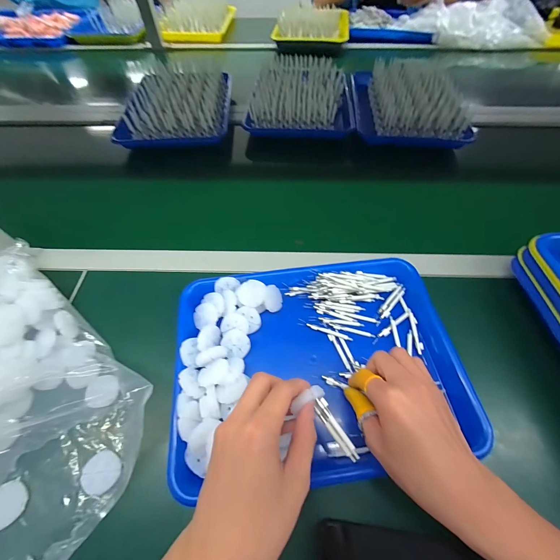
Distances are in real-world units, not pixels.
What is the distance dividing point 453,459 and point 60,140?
1.485 m

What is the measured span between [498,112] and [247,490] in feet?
5.211

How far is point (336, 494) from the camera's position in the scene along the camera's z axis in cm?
27.6

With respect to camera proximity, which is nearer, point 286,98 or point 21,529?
point 21,529

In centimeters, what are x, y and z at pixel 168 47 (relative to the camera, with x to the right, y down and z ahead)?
(-37.6, -78.5, 90.4)

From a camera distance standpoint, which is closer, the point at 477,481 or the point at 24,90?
the point at 477,481

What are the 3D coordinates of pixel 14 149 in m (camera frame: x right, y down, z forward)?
(-0.913, -0.451, 0.924)

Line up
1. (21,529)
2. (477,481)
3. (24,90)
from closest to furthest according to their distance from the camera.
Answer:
(477,481), (21,529), (24,90)

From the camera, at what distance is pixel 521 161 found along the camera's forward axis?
4.487 ft

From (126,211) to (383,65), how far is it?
28.86 inches

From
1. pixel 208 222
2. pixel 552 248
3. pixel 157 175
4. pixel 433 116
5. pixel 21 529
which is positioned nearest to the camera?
pixel 21 529

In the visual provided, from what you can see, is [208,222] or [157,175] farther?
[208,222]

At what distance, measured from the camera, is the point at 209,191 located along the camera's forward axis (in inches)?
31.41

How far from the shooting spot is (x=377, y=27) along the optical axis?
2.846 ft

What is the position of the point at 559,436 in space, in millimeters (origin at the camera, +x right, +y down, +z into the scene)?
(331, 185, 317)

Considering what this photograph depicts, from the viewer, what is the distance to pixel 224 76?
694mm

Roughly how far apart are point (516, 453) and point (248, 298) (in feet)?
1.136

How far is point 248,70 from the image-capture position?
81.5 cm

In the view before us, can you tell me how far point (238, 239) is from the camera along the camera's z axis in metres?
0.888

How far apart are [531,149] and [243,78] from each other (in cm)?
140.3

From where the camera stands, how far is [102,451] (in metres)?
0.287

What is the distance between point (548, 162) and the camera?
1.239 meters

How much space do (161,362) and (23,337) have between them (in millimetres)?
164
